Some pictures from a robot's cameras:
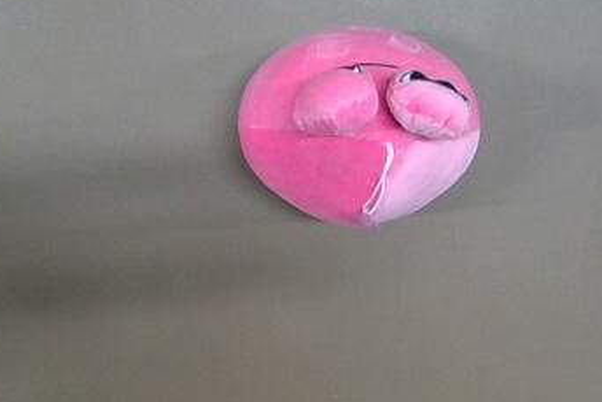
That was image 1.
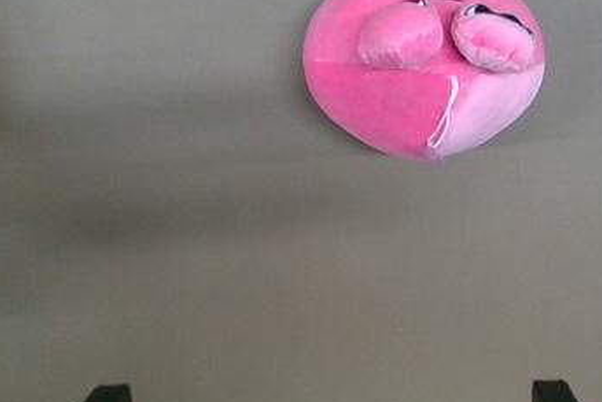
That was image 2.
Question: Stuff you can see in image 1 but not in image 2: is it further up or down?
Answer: Up

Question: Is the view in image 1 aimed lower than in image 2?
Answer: No

